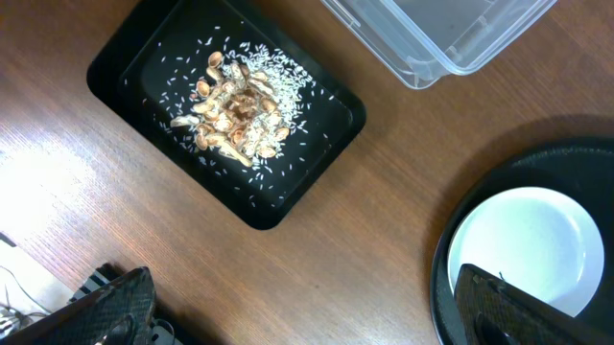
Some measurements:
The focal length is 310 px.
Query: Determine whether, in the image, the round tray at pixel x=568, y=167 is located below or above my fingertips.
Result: above
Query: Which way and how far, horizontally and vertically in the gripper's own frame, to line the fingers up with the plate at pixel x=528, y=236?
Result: 27 centimeters right, then 17 centimeters down
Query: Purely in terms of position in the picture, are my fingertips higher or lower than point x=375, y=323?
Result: higher
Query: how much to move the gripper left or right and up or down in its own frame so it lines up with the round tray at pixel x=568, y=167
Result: 32 centimeters right, then 9 centimeters down
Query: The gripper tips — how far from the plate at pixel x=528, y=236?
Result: 40 centimeters
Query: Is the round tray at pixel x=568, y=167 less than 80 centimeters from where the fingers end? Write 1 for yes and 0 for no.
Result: 1
